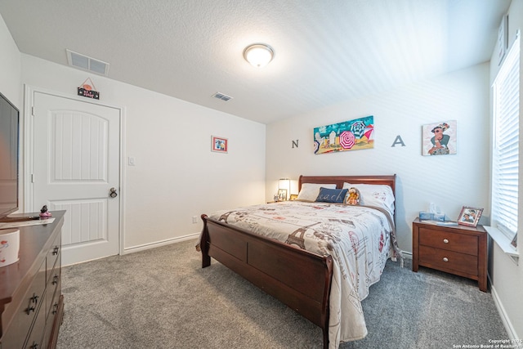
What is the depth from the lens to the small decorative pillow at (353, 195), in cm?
291.0
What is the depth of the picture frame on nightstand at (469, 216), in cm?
225.2
